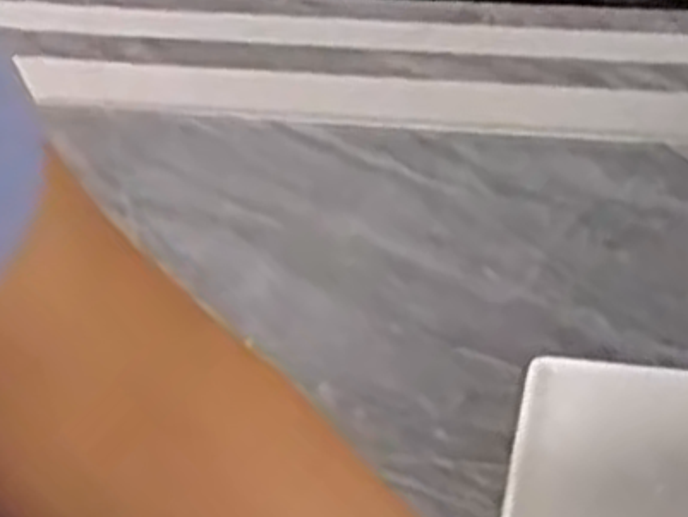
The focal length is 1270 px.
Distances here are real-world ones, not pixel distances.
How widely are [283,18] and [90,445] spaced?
0.567 meters

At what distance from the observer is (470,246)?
93.5 cm

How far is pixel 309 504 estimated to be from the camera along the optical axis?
359 mm

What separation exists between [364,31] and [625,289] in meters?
0.268

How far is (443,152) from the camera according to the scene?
2.908ft

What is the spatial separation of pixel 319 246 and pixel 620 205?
0.747ft

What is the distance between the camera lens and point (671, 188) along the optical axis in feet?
2.865

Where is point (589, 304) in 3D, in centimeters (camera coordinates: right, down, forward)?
(18.4, 3.5, 93.8)

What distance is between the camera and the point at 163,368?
0.354 m

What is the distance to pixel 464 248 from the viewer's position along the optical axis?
3.080ft

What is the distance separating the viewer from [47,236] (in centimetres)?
33.7

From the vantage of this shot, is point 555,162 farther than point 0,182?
Yes

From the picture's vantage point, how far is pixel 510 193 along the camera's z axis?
890 millimetres

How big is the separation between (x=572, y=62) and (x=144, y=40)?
292 mm

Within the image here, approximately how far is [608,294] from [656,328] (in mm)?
45

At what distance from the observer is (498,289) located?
3.111 ft

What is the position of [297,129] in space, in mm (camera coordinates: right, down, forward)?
(-32, -90, 898)

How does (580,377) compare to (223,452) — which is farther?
(580,377)

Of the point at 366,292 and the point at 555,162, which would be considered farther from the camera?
the point at 366,292

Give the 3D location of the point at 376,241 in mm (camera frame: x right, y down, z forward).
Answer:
(24, -12, 923)

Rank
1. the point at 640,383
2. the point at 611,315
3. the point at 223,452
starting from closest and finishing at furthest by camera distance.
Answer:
1. the point at 223,452
2. the point at 640,383
3. the point at 611,315

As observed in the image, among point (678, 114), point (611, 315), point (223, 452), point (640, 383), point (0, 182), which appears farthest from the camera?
point (611, 315)

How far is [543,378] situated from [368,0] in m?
0.281
